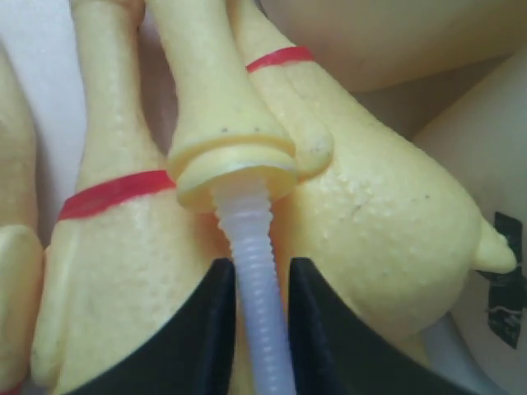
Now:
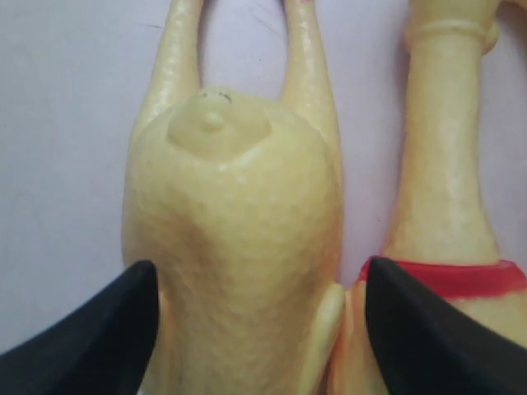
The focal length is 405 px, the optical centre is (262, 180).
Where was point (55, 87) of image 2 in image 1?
out of view
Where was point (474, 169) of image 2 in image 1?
[134, 104]
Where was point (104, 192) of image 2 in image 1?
out of view
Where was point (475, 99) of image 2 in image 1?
[126, 50]
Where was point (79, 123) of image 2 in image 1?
out of view
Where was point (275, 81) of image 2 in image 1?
out of view
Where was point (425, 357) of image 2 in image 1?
on the gripper
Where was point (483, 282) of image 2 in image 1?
[135, 185]
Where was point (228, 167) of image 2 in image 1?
out of view
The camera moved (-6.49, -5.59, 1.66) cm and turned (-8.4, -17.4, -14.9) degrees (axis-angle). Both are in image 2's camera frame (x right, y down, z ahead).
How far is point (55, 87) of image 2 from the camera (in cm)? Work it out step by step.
Same point in image 1: out of view, so can't triangulate
Depth ≈ 19.3 cm
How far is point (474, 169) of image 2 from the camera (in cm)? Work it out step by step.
Same point in image 1: (134, 104)
Lens distortion: small
With the camera's turn undone = (134, 104) rotated by (8.4, 17.4, 14.9) degrees = (289, 30)
Shift in x = 289 - 474 = -185 px
Pixels from centre = 289 - 262 = 27 px
Depth = (focal length × move right - pixels from centre × move ahead) / shift = (405 × (-6.49) - 27 × 1.66) / (-185) = (-2628.45 - 44.82) / (-185) = -2673.27 / (-185) = 14.5 cm
